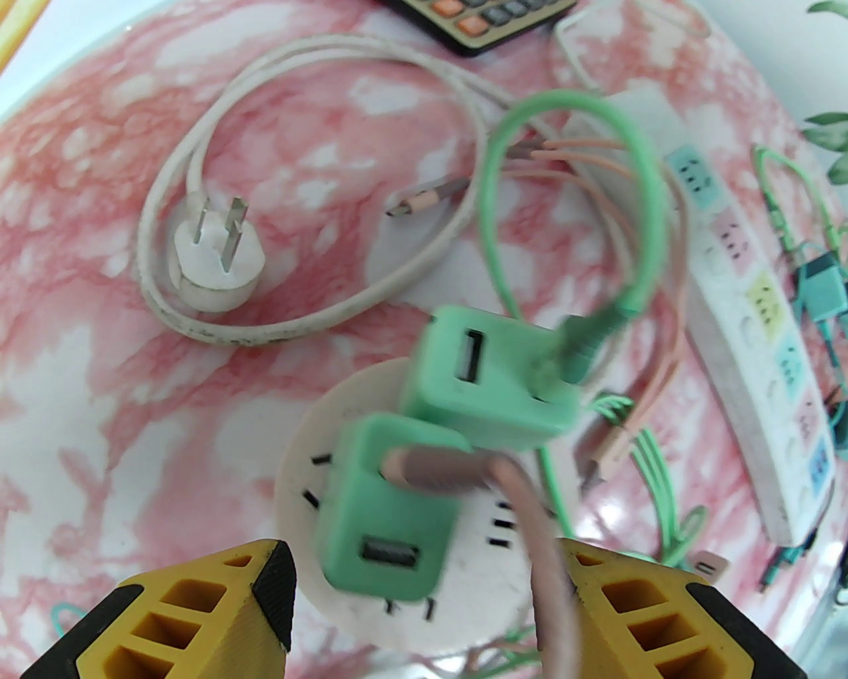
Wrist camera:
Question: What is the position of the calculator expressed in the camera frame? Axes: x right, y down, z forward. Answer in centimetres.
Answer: 3.2, -17.1, 19.5

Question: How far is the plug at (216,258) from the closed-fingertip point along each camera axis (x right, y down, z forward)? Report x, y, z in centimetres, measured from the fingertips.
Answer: -6.2, -7.5, 5.1

